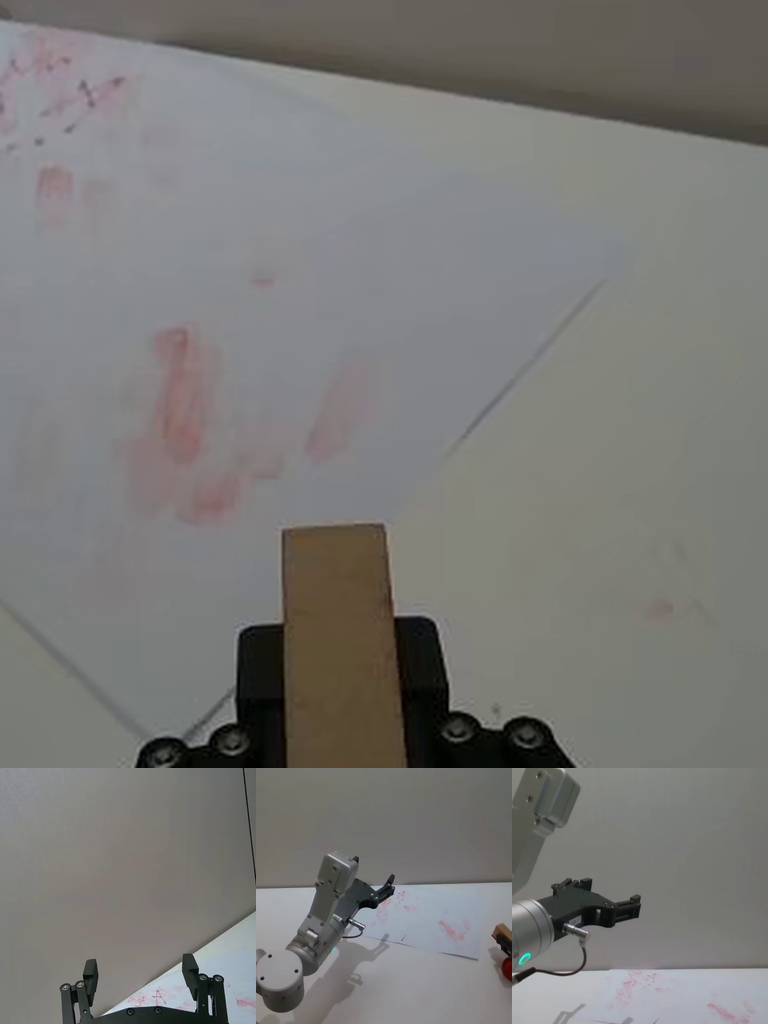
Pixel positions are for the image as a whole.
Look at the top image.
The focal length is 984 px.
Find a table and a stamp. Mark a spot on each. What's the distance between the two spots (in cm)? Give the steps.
Table: at (692, 614), depth ≈ 23.8 cm
Stamp: at (342, 674), depth ≈ 15.1 cm
Difference in the image plane ≈ 8.8 cm
Depth difference = 23.8 − 15.1 = 8.7 cm
Straight-line distance = √(difference in the image plane² + depth difference²) = √(8.8² + 8.7²) = 12.4 cm
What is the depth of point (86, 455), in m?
0.280
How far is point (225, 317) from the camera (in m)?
0.304
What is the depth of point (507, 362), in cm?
28.5
